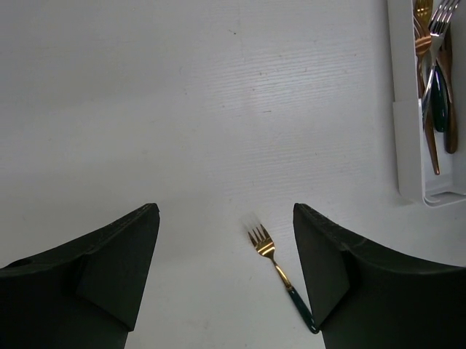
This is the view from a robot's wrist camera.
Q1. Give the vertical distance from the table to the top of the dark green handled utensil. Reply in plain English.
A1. The top of the dark green handled utensil is 15 millimeters above the table.

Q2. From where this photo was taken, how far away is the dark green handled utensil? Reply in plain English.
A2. The depth of the dark green handled utensil is 351 millimeters.

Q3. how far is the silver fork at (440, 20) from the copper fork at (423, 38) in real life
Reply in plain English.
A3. The actual distance between the copper fork at (423, 38) and the silver fork at (440, 20) is close to 33 millimeters.

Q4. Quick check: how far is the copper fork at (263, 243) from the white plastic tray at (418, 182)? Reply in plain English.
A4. The direct distance between the copper fork at (263, 243) and the white plastic tray at (418, 182) works out to 202 millimeters.

